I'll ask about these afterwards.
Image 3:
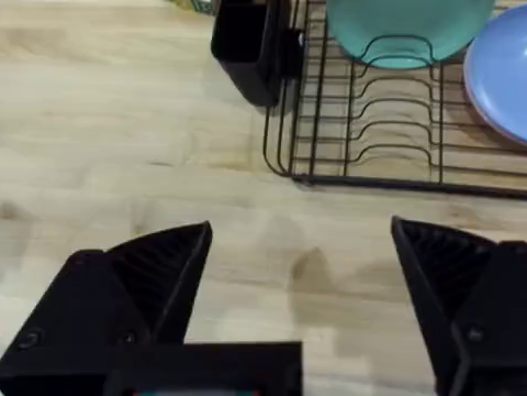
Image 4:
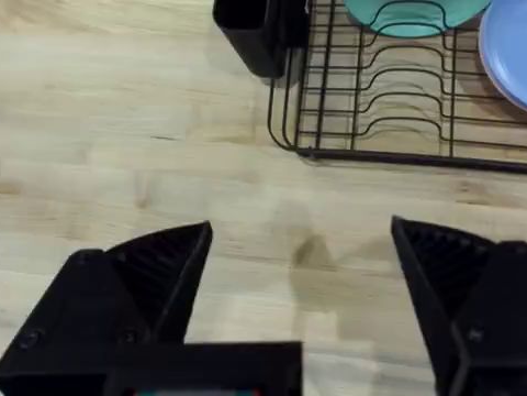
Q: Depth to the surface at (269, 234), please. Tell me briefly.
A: The depth is 47.0cm.
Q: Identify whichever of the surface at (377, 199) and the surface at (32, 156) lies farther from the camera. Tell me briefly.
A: The surface at (32, 156) is further away.
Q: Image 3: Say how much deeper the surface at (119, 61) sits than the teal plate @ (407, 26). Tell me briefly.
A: 11.2cm more distance.
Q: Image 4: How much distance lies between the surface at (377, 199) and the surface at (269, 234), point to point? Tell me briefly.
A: Close to 13.1cm.
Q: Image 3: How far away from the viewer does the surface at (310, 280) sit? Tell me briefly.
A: I'd say 46.3cm.
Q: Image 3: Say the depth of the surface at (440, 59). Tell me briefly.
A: The depth is 46.6cm.
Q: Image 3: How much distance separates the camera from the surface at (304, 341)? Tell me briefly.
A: 45.2cm.
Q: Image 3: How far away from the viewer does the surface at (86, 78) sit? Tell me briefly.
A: I'd say 56.8cm.
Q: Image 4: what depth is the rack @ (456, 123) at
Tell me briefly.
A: Around 45.1cm.
